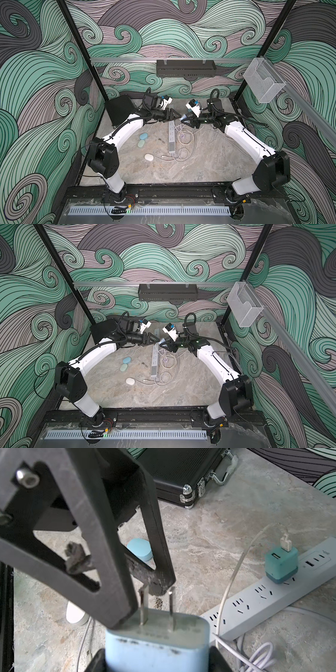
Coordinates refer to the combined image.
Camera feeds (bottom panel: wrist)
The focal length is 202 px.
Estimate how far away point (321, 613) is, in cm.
31.6
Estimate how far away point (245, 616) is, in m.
0.31
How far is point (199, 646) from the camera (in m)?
0.07
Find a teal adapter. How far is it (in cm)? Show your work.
Location: (281, 564)
Edge pixels: (281, 547), (281, 582)
Span in pixels = 582 − 547 = 35 px
True span ≈ 5.2 cm
Distance = focal length × true span ÷ span in pixels = 202 × 5.2 ÷ 35 = 30.0 cm
